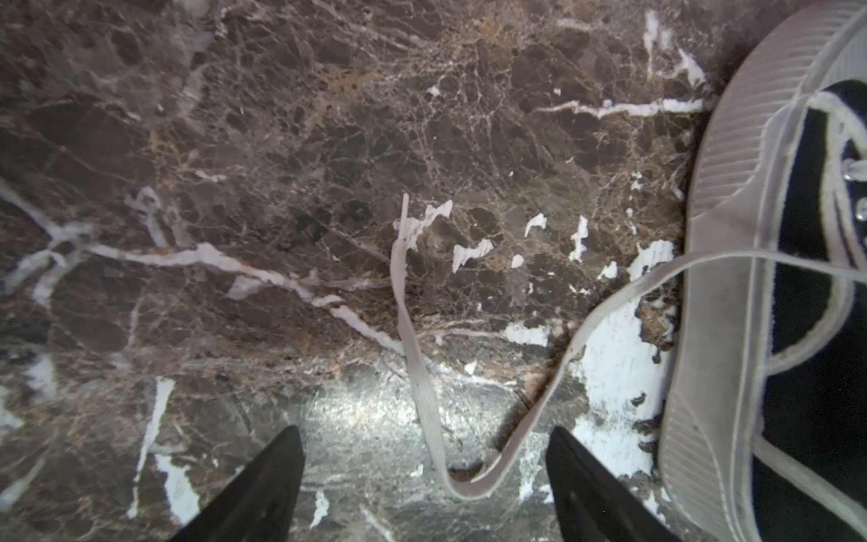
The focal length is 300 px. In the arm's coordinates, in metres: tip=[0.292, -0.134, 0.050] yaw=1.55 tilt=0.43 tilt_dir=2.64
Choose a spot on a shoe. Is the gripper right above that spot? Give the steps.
Shoe: pixel (772, 348)
Going straight down, the gripper lands at: (397, 381)
Gap right in the picture ≈ 0.150 m
Gap up in the picture ≈ 0.017 m
Picture right, in the arm's axes = (cos(yaw), sin(yaw)) = (cos(1.55), sin(1.55)) = (0.021, 1.000)
Picture up, in the arm's axes = (-sin(yaw), cos(yaw)) = (-1.000, 0.021)
Move = gap right × picture right + gap up × picture up = 0.150 × (0.021, 1.000) + 0.017 × (-1.000, 0.021) = (-0.014, 0.150) m
Goal = tip + move = (0.292, -0.134) + (-0.014, 0.150) = (0.278, 0.016) m
Length of the move = √((-0.014)² + 0.150²) = 0.151 m
Lined up (within 0.02 m)? 0.151 ≥ 0.02, so no
